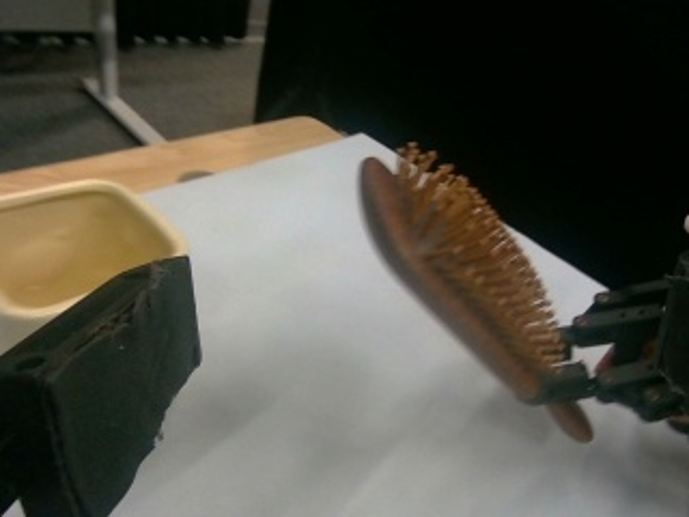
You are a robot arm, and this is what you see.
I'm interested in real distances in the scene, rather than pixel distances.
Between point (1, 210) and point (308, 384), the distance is 198 mm.
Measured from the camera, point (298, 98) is 1535 mm away.
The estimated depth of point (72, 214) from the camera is 257 mm.
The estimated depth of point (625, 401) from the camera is 228 mm.
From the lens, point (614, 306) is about 262 mm away.
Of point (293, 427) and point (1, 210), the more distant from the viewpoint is point (293, 427).
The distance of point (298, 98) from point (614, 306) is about 1420 mm.
